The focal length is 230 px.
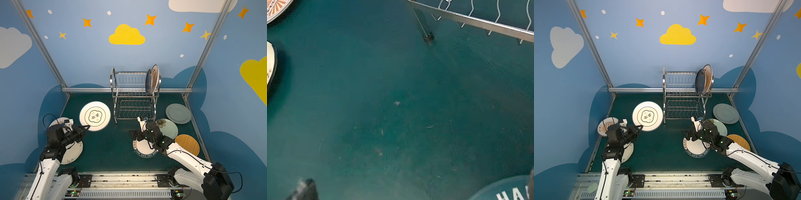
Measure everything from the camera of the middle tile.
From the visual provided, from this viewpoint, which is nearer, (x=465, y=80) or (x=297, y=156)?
(x=465, y=80)

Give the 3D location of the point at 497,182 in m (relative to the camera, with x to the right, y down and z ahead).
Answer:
(0.092, 0.070, 0.219)

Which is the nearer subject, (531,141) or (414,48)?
(531,141)

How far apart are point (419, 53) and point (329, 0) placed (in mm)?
272

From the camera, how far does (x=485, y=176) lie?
24.2cm

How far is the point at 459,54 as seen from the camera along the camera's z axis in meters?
0.302

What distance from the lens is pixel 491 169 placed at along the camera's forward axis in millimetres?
242

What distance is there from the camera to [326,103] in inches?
14.72

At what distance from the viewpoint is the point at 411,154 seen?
28.4cm

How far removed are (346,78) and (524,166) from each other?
272 millimetres

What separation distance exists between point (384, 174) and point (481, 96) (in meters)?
0.144

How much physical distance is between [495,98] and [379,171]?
0.162 m

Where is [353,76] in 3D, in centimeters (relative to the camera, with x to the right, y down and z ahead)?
(-7.4, -3.8, 37.0)

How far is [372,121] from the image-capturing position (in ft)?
1.067

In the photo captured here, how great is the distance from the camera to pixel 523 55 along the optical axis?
26.4 cm

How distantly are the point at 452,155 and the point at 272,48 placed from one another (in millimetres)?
405

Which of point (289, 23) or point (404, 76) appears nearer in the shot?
point (404, 76)

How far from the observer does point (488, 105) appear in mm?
263

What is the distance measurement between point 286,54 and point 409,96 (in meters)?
0.300

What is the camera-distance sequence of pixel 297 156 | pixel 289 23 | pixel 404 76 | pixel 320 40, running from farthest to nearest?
1. pixel 289 23
2. pixel 320 40
3. pixel 297 156
4. pixel 404 76

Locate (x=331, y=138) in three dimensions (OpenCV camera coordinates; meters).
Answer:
(-0.097, 0.048, 0.344)

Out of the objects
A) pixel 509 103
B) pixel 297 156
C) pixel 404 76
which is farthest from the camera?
pixel 297 156

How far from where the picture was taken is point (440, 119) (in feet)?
0.930
